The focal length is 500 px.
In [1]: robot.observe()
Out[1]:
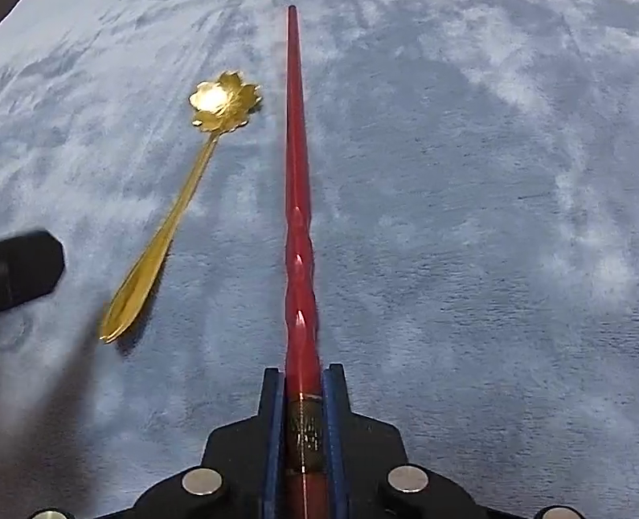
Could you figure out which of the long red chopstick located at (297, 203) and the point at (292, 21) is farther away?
The point at (292, 21)
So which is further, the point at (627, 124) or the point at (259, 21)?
The point at (259, 21)
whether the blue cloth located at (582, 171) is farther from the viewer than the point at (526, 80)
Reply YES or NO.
NO
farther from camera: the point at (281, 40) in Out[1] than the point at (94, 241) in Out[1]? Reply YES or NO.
YES
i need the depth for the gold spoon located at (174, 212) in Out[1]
Approx. 0.17 m
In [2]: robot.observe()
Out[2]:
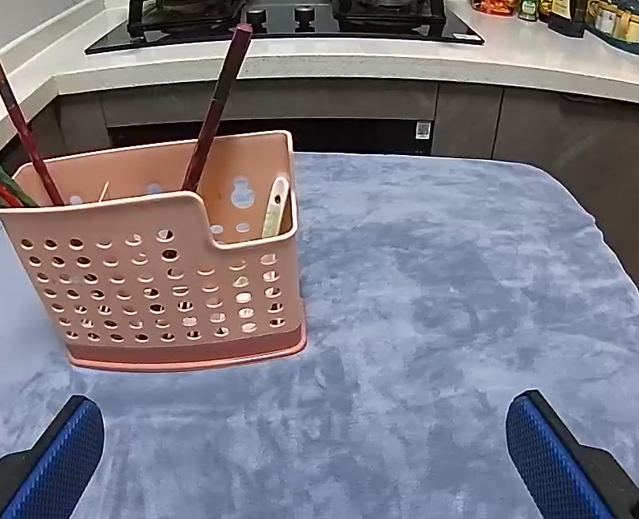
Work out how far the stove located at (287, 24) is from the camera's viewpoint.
Approx. 0.88 m
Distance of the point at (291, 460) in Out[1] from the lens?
Approx. 0.11 m
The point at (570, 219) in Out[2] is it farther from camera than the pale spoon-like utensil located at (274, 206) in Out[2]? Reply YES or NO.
YES
